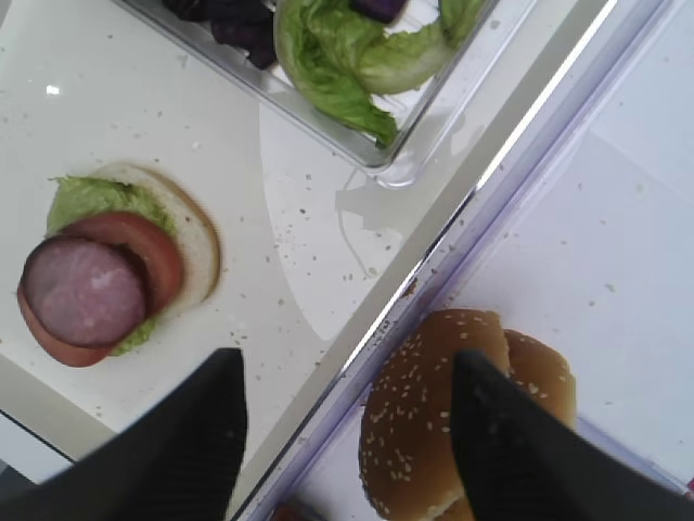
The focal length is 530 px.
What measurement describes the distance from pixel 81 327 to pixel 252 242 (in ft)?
0.293

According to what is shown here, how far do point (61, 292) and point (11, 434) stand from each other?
142 mm

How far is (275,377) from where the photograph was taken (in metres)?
0.292

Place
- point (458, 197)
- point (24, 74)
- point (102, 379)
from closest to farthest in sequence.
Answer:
point (458, 197) < point (24, 74) < point (102, 379)

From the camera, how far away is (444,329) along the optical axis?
0.214 metres

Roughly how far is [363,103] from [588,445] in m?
0.183

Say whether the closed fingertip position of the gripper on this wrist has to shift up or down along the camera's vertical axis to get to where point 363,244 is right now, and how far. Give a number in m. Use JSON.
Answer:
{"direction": "up", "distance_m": 0.033}

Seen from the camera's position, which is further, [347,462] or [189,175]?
[347,462]

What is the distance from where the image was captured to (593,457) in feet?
0.252

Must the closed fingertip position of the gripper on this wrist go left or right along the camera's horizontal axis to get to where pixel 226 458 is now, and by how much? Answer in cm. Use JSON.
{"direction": "left", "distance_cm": 2.4}

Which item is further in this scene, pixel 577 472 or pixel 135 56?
pixel 135 56

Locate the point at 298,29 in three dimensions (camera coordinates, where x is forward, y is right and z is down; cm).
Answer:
(23.4, -2.3, -9.4)

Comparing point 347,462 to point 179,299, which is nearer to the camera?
point 179,299

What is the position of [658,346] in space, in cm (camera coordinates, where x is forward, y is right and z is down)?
(25.8, 14.9, 5.0)

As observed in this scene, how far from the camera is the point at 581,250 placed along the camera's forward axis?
25.4 cm

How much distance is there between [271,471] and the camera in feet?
0.980

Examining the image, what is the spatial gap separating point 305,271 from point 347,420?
0.087 meters

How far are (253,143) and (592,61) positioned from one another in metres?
0.162

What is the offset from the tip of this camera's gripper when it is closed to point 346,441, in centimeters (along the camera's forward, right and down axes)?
(17.5, -0.2, 7.6)

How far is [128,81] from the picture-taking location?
270 mm

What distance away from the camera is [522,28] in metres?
0.234

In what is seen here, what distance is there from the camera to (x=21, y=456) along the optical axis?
332 millimetres

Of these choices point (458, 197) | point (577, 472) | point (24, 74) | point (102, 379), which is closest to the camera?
point (577, 472)

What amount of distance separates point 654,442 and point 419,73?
0.217 metres

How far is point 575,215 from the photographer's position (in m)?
0.252

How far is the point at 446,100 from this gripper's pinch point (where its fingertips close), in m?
0.126

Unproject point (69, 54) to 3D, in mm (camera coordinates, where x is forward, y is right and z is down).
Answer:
(271, -142, -96)
